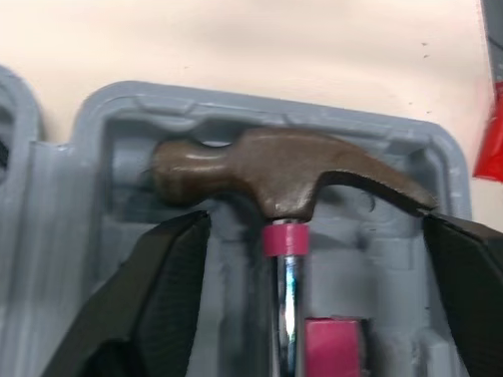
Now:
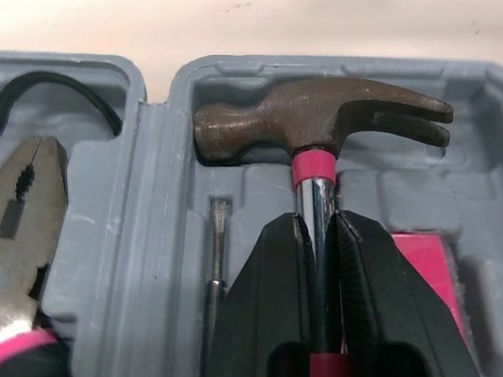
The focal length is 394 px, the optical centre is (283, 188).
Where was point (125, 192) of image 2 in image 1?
[12, 268]
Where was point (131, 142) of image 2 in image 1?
[19, 201]
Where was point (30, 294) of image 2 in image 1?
out of view
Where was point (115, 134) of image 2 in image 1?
out of view
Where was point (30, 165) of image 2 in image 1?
out of view
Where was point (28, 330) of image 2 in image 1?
out of view
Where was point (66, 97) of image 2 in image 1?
out of view
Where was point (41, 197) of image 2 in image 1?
out of view
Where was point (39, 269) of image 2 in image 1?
out of view
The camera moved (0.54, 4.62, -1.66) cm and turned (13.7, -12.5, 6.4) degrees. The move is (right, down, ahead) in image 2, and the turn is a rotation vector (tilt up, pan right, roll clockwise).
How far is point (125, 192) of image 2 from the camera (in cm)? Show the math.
In image 1: (12, 268)
Lens distortion: small
With the camera's turn undone = (12, 268) rotated by (-13.7, 12.5, -6.4) degrees = (122, 383)
Shift in y = 383 - 192 = 191 px
Pixels from centre = 383 - 188 = 195 px
Depth = (focal length * move down - pixels from centre * move ahead) / shift = (394 * 4.62 - 195 * (-1.66)) / 191 = (1820.28 - (-323.7)) / 191 = 2143.98 / 191 = 11.2 cm
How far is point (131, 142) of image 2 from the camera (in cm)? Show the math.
In image 1: (19, 201)
Lens distortion: small
With the camera's turn undone = (19, 201) rotated by (-13.7, 12.5, -6.4) degrees = (129, 314)
Shift in y = 314 - 142 = 172 px
Pixels from centre = 314 - 188 = 126 px
Depth = (focal length * move down - pixels from centre * move ahead) / shift = (394 * 4.62 - 126 * (-1.66)) / 172 = (1820.28 - (-209.16)) / 172 = 2029.44 / 172 = 11.8 cm
